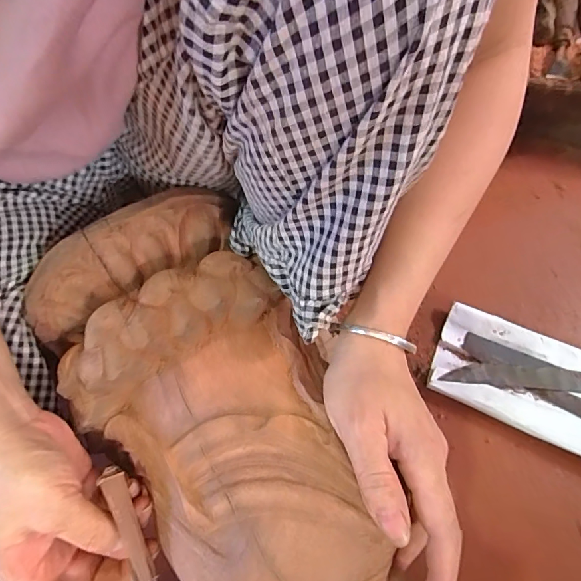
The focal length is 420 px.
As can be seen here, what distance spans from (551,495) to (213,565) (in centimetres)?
36.8

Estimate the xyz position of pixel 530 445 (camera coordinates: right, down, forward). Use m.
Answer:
(0.249, 0.162, 0.438)

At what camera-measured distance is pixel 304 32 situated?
0.474ft

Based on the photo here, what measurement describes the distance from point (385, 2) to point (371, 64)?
0.020m

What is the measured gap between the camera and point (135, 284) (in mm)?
308

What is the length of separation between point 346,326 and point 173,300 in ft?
0.370

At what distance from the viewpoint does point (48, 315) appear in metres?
0.308

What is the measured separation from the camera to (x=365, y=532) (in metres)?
0.218

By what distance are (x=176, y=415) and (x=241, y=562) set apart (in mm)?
89

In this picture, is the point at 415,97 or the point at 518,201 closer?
the point at 415,97

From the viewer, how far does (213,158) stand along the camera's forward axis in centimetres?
24.5

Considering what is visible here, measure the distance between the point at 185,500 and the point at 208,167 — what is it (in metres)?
0.202

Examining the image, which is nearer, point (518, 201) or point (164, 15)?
point (164, 15)

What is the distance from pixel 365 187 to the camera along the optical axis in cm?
20.2

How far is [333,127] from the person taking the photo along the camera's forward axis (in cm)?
17.5

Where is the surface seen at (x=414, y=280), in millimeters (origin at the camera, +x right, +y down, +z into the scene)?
(78, -6, 267)

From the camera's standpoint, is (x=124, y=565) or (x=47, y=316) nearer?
(x=124, y=565)

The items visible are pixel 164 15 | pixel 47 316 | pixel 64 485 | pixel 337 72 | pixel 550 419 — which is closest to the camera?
pixel 337 72

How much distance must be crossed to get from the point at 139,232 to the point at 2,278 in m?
0.109

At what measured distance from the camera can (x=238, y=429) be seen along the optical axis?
9.59 inches

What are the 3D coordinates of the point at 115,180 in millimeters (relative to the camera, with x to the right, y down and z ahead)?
(-166, -103, 391)

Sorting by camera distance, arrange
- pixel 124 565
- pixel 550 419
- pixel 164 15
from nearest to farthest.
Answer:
1. pixel 164 15
2. pixel 124 565
3. pixel 550 419

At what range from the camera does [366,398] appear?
23.2 cm
